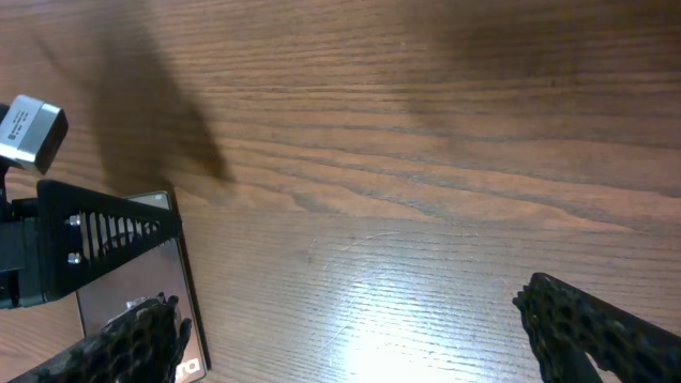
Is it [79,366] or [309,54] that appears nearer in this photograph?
[79,366]

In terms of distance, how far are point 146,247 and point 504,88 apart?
248 mm

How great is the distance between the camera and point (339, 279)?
0.252 m

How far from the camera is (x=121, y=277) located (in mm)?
305

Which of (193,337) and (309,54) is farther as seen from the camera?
(193,337)

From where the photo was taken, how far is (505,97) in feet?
0.701

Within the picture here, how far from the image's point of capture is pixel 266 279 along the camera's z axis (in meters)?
0.273

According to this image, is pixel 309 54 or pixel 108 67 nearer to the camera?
pixel 309 54

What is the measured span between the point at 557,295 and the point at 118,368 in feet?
0.326

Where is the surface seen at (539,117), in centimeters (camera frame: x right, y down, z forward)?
(11.9, -4.5, 20.8)

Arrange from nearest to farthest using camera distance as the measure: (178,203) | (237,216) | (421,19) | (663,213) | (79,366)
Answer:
1. (79,366)
2. (663,213)
3. (421,19)
4. (237,216)
5. (178,203)

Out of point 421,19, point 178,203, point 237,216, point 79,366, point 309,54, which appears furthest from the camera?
point 178,203

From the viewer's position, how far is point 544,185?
0.208 m

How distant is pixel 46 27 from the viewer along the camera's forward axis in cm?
35.8

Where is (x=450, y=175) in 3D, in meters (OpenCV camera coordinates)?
(0.071, -0.010, 0.226)

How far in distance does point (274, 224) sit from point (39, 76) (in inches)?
12.68

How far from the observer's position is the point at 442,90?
22.6 cm

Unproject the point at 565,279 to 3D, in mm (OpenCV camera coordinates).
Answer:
(133, 52, 205)

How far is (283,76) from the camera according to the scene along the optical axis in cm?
26.5

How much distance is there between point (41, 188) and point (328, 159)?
0.168 m

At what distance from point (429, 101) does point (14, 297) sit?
0.859ft

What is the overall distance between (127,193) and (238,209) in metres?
0.125

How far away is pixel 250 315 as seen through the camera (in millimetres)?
279
